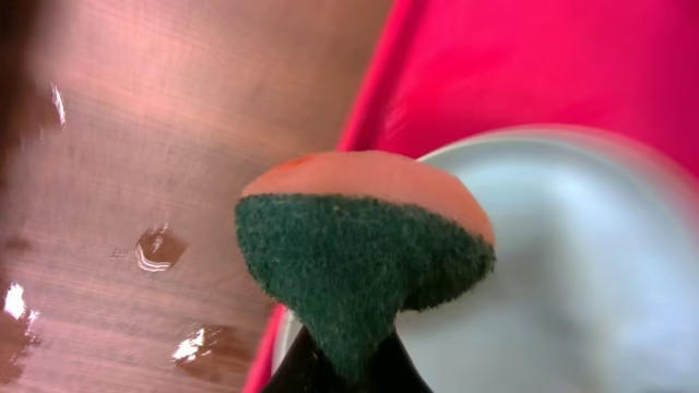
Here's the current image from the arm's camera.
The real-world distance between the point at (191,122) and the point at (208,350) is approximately 4in.
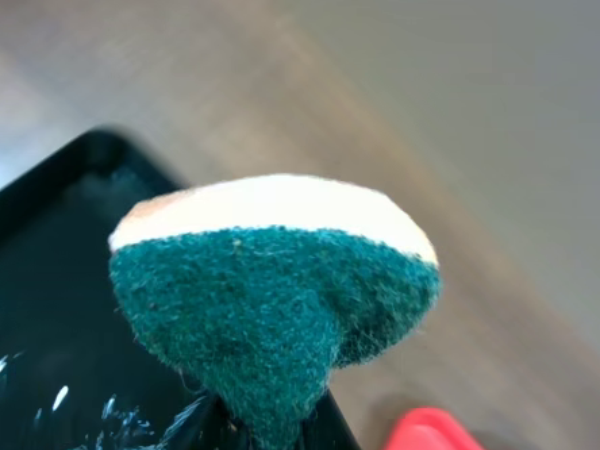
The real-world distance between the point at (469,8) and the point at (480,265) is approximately 11in.
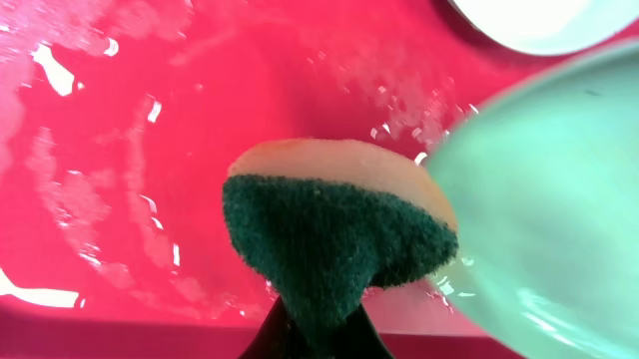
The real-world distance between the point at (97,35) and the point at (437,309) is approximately 9in.
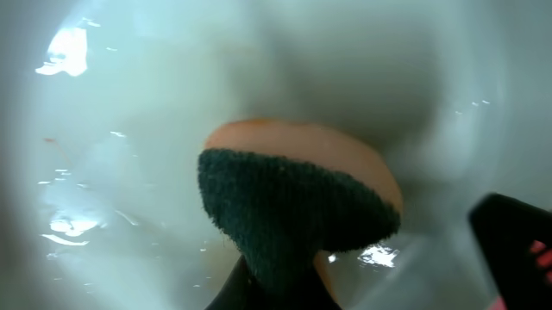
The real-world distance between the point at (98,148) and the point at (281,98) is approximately 2in.
